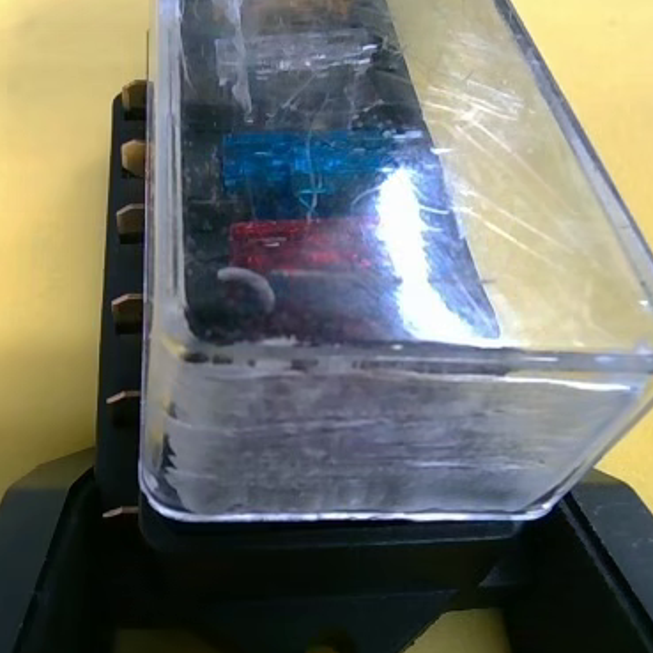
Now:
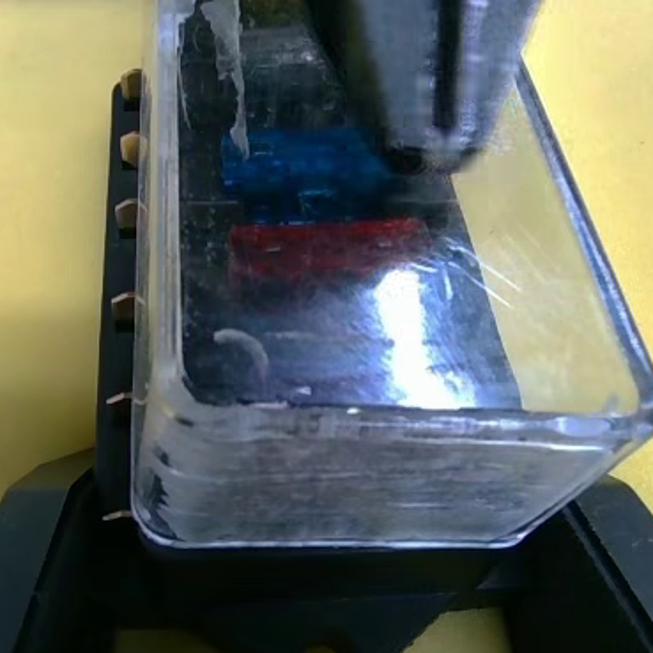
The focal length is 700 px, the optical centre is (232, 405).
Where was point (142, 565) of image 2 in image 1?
on the gripper
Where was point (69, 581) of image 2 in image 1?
on the gripper
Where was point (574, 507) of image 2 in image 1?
on the gripper
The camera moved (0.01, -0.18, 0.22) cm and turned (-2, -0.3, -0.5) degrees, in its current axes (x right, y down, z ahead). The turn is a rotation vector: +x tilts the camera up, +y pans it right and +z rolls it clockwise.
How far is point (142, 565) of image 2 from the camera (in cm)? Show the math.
Same point in image 1: it moves with the camera, so can't triangulate
Depth by eye ≈ 7.4 cm
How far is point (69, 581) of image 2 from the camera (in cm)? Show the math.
Same point in image 1: it moves with the camera, so can't triangulate
Depth by eye ≈ 6.7 cm
